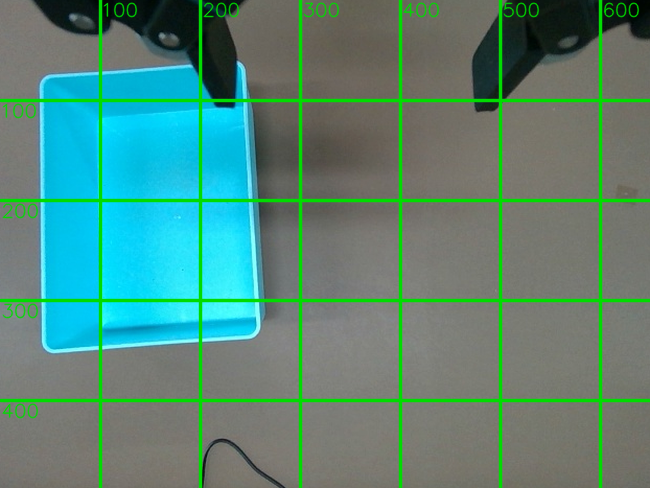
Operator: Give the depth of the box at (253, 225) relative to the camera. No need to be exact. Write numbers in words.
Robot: Forty-five centimetres.
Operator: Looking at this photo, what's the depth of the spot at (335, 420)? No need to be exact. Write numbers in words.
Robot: Fifty-three centimetres.
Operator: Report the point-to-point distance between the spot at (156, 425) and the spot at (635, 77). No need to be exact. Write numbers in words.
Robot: Eighty-two centimetres.
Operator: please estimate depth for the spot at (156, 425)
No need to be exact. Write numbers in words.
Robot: Fifty-three centimetres.
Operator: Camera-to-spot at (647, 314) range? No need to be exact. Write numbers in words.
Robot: Fifty-four centimetres.
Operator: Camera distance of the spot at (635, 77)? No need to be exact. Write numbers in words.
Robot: Fifty-seven centimetres.
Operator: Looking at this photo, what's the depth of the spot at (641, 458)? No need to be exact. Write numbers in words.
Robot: Fifty-two centimetres.
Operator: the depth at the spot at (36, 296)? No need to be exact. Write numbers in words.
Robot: Fifty-four centimetres.
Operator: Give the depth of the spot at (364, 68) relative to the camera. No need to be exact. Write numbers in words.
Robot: Fifty-seven centimetres.
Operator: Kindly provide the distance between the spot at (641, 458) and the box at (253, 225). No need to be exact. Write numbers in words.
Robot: Fifty-eight centimetres.
